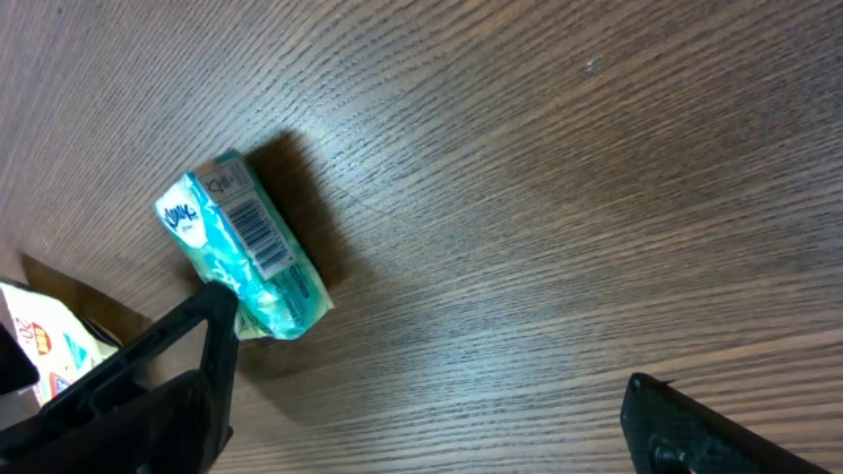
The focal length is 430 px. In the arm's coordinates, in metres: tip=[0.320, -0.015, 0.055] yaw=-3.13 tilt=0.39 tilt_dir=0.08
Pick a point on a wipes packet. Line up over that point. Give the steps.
Wipes packet: pixel (215, 210)
Spot straight below the gripper: (489, 260)
Offset right in the image: about -0.091 m
Offset up in the image: about 0.016 m
Image right, in the arm's axes = (cos(yaw), sin(yaw)) = (cos(-3.13), sin(-3.13)) = (-1.000, -0.012)
Image up, in the arm's axes = (-sin(yaw), cos(yaw)) = (0.012, -1.000)
Move = offset right * image right + offset up * image up = -0.091 * (-1.000, -0.012) + 0.016 * (0.012, -1.000) = (0.091, -0.015) m
Goal = tip + move = (0.320, -0.015) + (0.091, -0.015) = (0.411, -0.030) m
Distance to move = sqrt(0.091^2 + (-0.015)^2) = 0.092 m
Lined up already (within 0.02 m)? 0.092 >= 0.02, so no
